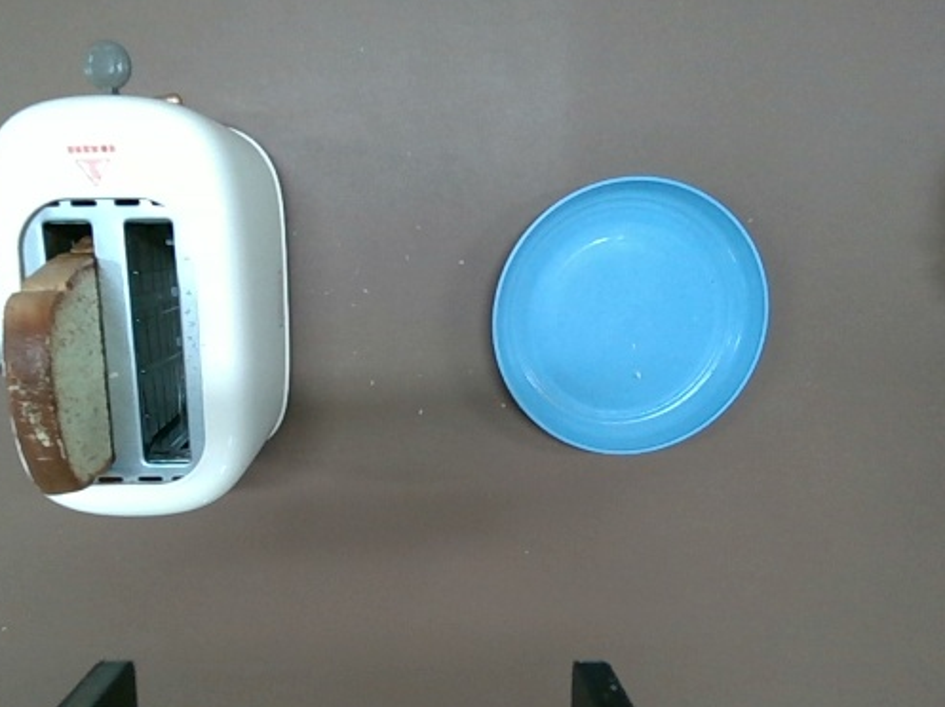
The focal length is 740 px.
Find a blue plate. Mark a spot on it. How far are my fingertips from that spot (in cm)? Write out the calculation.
Where the fingertips would meet: pixel (357, 676), depth ≈ 16.4 cm
Blue plate: pixel (632, 303), depth ≈ 54.0 cm
Ahead = object depth - fingertip depth = 54.0 - 16.4 = 37.6 cm
Right of the fingertips ≈ 17.8 cm
Down from the fingertips ≈ -13.2 cm
Distance = √(ahead² + right² + down²) = √(37.6² + 17.8² + (-13.2)²) = 43.6 cm
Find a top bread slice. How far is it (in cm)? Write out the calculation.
Position in the image: (52, 318)
Opposite edges: (45, 264), (66, 491)
Size in pixels = √((66 - 45)² + (491 - 264)²) = 228 px
Physical size ≈ 10.7 cm
Distance = focal length · physical size / size in pixels = 740 · 10.7 / 228 = 34.7 cm
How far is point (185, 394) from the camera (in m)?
0.42
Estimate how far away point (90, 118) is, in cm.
35.8
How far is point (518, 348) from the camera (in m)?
0.54
